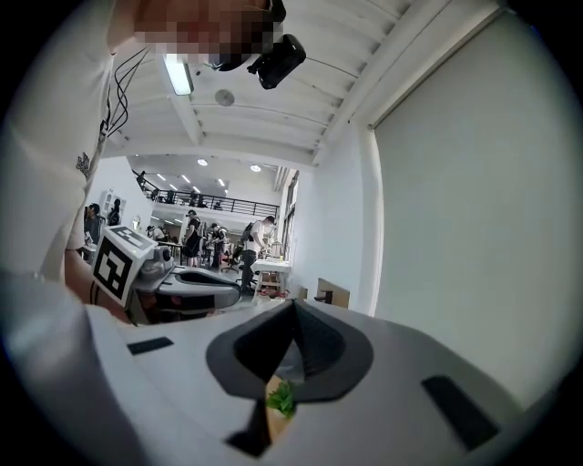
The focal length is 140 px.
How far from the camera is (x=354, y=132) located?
116.8 cm

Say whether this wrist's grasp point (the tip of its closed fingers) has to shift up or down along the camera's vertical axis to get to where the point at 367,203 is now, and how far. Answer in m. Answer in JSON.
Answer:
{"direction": "up", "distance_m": 0.282}

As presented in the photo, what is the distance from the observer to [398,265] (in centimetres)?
78.4

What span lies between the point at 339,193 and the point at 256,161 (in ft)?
5.282

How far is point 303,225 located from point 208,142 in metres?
2.267

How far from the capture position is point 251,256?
2.631 m

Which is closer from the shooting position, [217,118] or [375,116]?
[375,116]

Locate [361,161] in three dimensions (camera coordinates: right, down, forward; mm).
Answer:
(588, -620, 1052)

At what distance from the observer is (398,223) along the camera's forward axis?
0.840 metres

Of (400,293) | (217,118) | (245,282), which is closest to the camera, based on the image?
(400,293)

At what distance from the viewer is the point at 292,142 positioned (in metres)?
2.043

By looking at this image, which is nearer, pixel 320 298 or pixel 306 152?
pixel 320 298

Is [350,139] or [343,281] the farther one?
[350,139]

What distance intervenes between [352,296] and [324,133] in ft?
6.833

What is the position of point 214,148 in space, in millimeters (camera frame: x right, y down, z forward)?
(-1296, -1381, 1881)

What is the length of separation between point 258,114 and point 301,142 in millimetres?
811

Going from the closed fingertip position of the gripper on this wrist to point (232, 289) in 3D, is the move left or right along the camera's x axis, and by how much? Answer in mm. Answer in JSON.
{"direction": "left", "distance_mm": 88}

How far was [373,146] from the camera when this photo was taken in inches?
44.26

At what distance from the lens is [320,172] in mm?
2072

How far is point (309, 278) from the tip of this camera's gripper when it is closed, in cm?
188.3

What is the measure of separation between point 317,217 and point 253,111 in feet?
5.664

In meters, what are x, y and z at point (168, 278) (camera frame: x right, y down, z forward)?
(-0.190, 0.069, 0.161)

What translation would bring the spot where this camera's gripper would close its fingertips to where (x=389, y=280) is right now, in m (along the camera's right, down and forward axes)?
(0.679, 0.284, 0.719)

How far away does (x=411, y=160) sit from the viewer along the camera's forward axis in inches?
29.43

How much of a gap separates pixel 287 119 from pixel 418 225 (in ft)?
6.458

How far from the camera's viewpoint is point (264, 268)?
2166mm

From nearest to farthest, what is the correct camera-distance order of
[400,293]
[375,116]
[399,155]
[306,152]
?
[400,293]
[399,155]
[375,116]
[306,152]
